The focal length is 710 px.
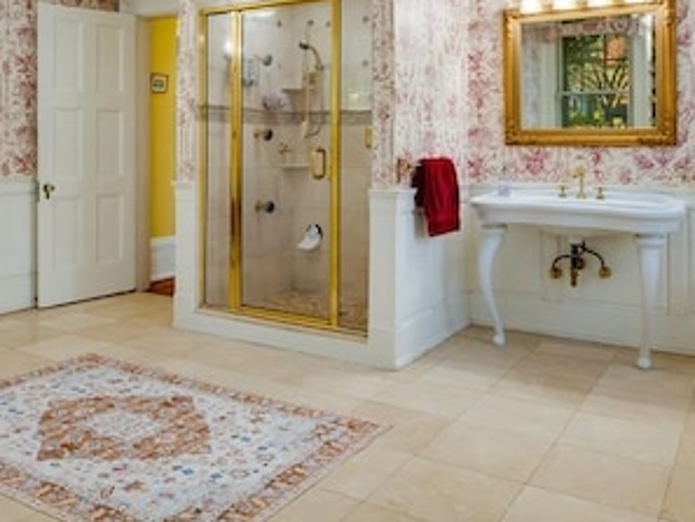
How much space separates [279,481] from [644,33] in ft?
10.3

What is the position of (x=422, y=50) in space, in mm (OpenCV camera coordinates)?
(407, -1166, 3867)

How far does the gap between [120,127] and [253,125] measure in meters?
1.37

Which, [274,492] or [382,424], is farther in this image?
[382,424]

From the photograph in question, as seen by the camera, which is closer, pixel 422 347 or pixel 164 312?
pixel 422 347

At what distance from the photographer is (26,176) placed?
481 centimetres

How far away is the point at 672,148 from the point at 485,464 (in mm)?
2295

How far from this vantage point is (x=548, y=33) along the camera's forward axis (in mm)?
4247

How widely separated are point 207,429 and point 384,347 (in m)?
1.19

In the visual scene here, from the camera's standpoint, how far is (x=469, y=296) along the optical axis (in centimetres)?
471

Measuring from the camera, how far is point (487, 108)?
448 centimetres

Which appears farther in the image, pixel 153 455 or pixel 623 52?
pixel 623 52

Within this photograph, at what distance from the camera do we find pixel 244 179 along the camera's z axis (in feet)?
15.0

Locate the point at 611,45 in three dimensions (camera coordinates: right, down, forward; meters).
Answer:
(1.51, -1.24, 4.09)

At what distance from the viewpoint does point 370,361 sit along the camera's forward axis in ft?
12.6

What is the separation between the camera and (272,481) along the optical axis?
2.52 m

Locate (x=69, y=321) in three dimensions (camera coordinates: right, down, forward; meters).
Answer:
(-1.83, 0.39, 4.62)

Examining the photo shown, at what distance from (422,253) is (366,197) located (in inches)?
19.2

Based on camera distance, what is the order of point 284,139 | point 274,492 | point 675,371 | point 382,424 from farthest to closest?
point 284,139, point 675,371, point 382,424, point 274,492

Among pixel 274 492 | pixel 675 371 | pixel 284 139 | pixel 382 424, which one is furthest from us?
pixel 284 139

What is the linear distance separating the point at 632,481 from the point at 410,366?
4.65ft

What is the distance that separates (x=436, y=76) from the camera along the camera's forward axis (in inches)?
160

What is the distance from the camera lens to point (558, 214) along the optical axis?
3857 mm
